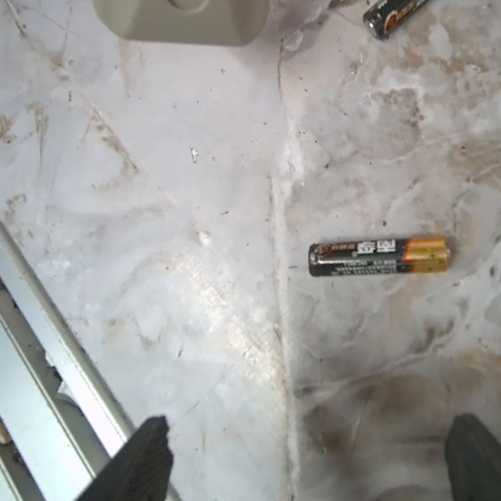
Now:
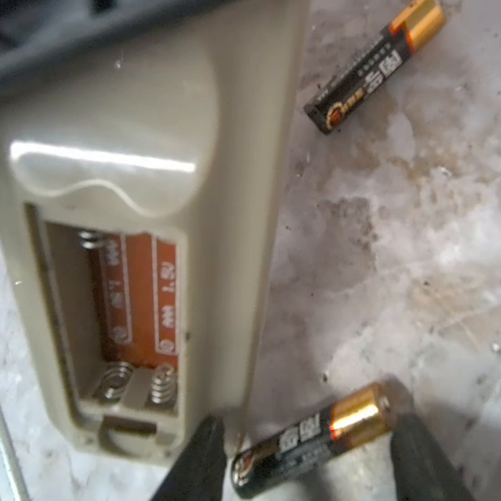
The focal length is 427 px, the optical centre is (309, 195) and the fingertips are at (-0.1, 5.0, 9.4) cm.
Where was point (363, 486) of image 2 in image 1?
[419, 294]
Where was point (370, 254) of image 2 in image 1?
[417, 130]
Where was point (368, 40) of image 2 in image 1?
out of view
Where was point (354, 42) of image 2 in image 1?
out of view
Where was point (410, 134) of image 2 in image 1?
[447, 40]
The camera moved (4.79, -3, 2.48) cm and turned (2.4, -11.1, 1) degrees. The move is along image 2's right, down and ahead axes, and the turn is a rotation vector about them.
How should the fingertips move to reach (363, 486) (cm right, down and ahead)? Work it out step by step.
In image 1: (419, 294)
Lens distortion: small
Without the rotation = (419, 294) rotated by (-2.4, 11.1, -1) degrees = (517, 318)
Shift in y = 318 - 486 = -168 px
Pixels from centre = 318 - 195 = 123 px
Depth = (focal length * move down - pixels from centre * move ahead) / shift = (427 * (-3) - 123 * 2.48) / (-168) = (-1281 - 305.04) / (-168) = -1586.04 / (-168) = 9.4 cm
Right of the camera ~ 1.2 cm
Down from the camera ~ 6.0 cm
From the fingertips = (right, down, depth) - fingertips = (1.2, 6.0, 9.4) - (-0.1, 5.0, 9.4) = (1.3, 1.0, 0.0) cm
Between the fingers? yes
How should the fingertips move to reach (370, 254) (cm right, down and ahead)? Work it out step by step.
In image 1: (417, 130)
Lens distortion: small
Without the rotation = (417, 130) rotated by (-2.4, 11.1, -1) degrees = (509, 142)
Shift in x = 509 - 370 = 139 px
Pixels from centre = 509 - 309 = 200 px
Depth = (focal length * move right - pixels from centre * move ahead) / shift = (427 * 4.79 - 200 * 2.48) / 139 = (2045.33 - 496) / 139 = 1549.33 / 139 = 11.1 cm
Right of the camera = (x - centre x) * depth / focal length = (370 - 309) * 11.1 / 427 = 1.6 cm
Down from the camera = (y - centre y) * depth / focal length = (254 - 195) * 11.1 / 427 = 1.5 cm
From the fingertips = (right, down, depth) - fingertips = (1.6, 1.5, 11.1) - (-0.1, 5.0, 9.4) = (1.7, -3.5, 1.7) cm
Between the fingers? no
